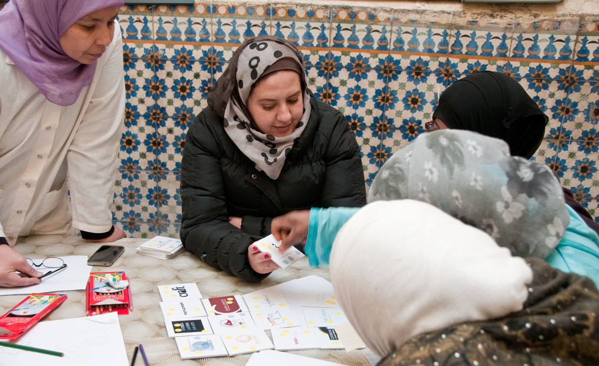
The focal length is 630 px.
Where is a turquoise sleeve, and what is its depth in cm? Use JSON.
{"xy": [324, 231], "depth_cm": 117.5}
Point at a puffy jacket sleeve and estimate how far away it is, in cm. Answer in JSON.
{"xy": [210, 204], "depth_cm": 166.7}
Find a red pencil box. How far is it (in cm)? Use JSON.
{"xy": [107, 293], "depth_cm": 135.2}
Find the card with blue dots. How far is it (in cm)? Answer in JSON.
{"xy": [277, 254], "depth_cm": 137.6}
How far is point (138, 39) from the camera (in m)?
2.295
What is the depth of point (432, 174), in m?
0.951
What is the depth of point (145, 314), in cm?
130.8
